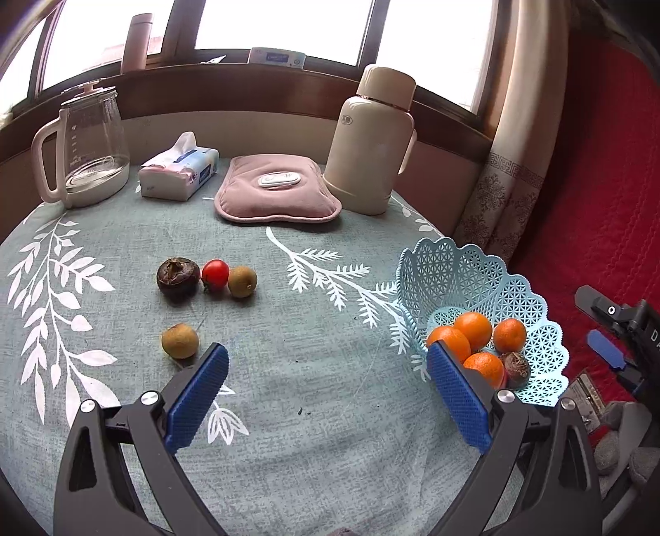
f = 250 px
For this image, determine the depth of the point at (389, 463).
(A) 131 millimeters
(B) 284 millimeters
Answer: A
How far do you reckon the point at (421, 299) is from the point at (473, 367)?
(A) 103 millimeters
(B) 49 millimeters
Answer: A
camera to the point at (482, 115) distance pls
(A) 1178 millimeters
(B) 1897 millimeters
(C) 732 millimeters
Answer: C
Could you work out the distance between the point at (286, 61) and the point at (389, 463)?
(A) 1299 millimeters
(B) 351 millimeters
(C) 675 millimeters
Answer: C
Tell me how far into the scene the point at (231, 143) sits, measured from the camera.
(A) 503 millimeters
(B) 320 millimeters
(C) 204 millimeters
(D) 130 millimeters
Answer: A
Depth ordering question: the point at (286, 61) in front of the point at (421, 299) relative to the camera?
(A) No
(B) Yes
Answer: A
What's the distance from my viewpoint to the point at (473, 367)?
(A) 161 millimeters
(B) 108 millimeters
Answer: A
